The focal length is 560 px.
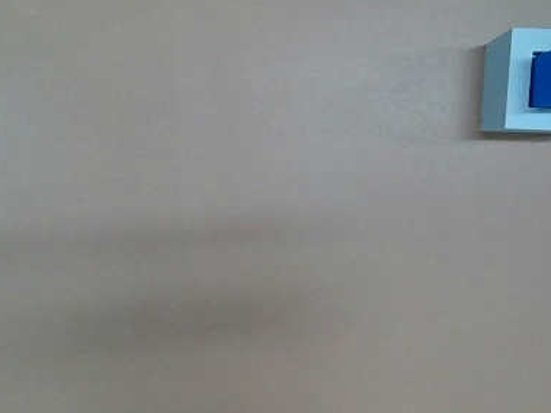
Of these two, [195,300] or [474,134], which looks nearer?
[474,134]

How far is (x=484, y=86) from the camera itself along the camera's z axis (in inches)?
22.20

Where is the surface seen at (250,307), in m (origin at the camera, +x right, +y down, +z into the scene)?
(-0.027, 0.112, 0.618)

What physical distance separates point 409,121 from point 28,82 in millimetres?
403

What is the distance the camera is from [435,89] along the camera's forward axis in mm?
583

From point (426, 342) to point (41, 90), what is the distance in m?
0.495

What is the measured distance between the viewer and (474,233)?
594 mm

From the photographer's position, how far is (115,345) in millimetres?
632

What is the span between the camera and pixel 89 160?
24.23 inches

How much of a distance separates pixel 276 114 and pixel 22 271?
12.90 inches

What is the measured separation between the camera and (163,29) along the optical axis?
1.960 feet

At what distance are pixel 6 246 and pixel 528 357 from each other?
590mm

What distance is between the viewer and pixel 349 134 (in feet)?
1.947

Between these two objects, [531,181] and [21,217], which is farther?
[21,217]

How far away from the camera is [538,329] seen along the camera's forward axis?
1.963 ft

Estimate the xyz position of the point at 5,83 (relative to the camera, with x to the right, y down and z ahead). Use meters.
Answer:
(-0.283, -0.129, 0.613)

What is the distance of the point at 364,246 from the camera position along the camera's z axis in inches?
23.76

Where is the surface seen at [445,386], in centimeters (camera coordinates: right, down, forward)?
(19.2, 20.3, 61.1)

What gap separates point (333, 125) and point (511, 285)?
26.2 cm

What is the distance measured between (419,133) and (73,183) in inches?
14.72
